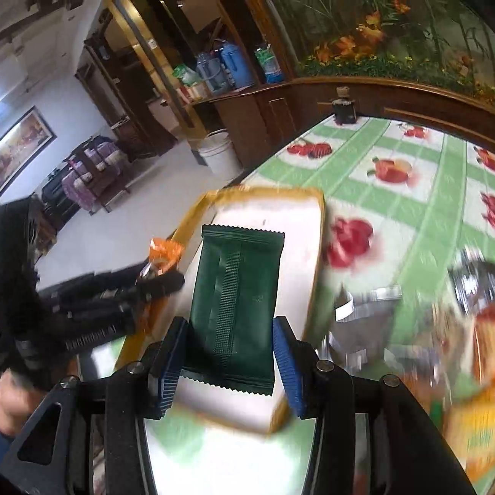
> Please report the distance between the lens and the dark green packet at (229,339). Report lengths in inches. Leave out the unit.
4.4
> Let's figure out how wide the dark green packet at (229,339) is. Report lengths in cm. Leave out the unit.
4.2
